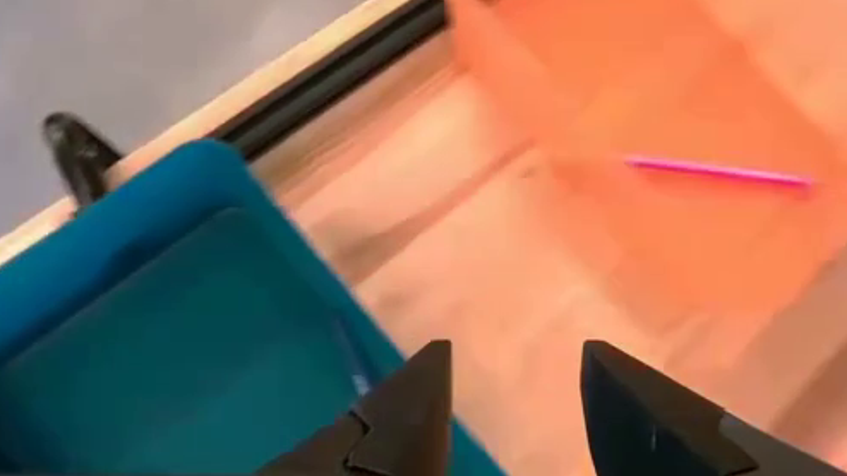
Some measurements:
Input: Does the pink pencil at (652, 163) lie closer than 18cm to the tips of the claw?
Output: No
